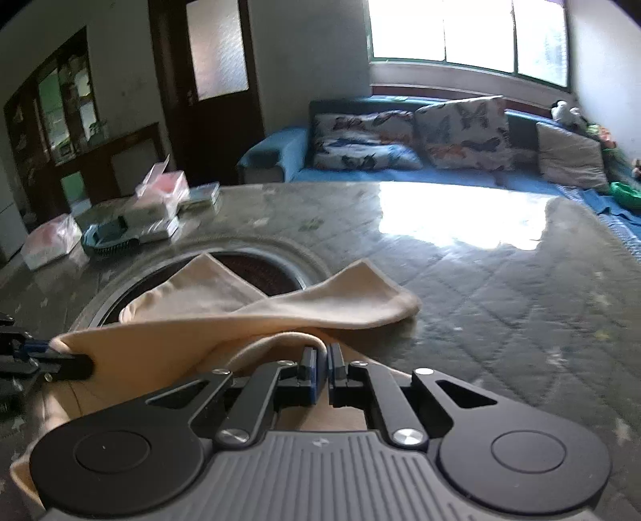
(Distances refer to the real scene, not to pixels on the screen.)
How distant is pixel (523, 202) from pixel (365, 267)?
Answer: 35.1 cm
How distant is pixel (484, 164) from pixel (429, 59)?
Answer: 133.9 cm
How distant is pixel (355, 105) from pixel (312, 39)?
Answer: 58.7 cm
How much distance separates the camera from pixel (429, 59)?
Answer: 198.4 cm
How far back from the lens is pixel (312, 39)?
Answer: 152.5 cm
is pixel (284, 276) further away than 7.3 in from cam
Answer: Yes
